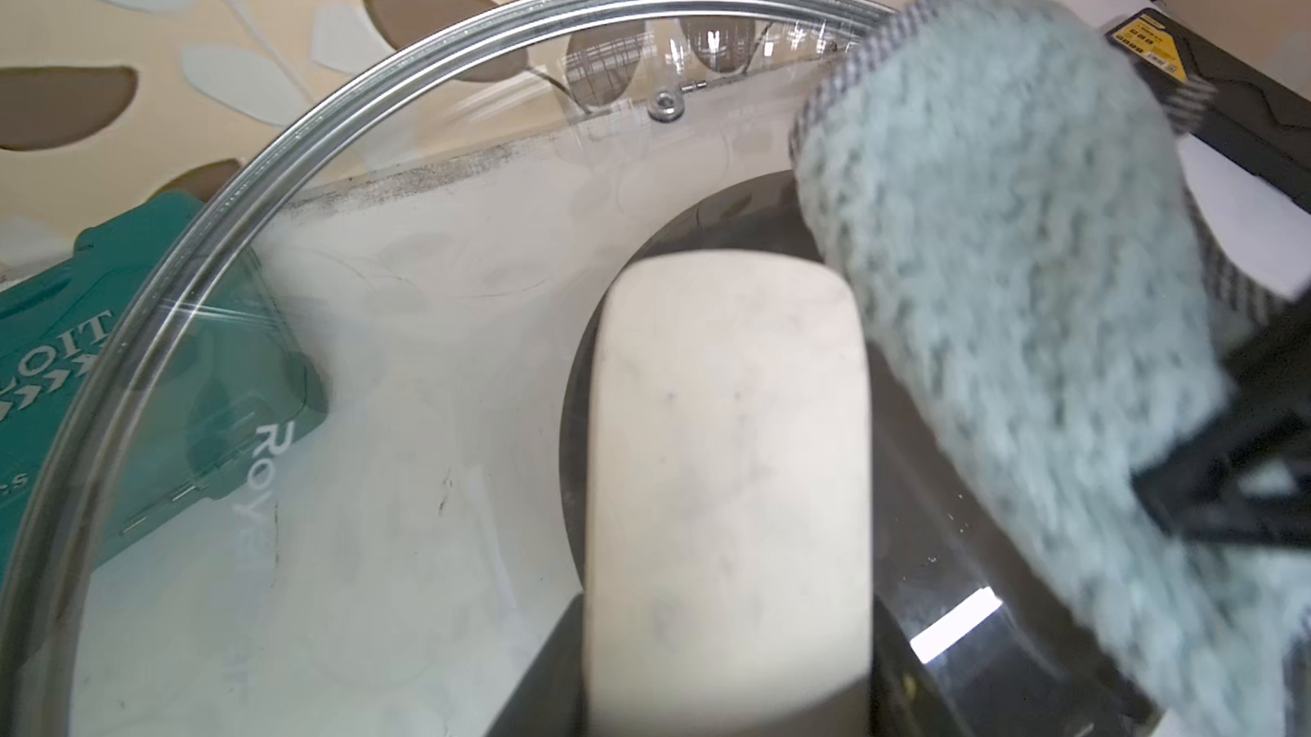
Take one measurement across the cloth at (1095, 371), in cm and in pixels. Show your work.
Physical size ~ 6.4 cm
Edge pixels: (944, 454), (1212, 309)
Size in pixels = sqrt((1212 - 944)**2 + (454 - 309)**2) = 305 px
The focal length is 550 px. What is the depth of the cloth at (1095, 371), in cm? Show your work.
Depth = focal length * physical size / size in pixels = 550 * 6.4 / 305 = 11.5 cm
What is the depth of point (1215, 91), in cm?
49.2
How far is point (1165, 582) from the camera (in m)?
0.115
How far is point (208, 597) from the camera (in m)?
0.304
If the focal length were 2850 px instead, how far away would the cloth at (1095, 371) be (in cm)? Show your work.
Depth = focal length * physical size / size in pixels = 2850 * 6.4 / 305 = 59.8 cm
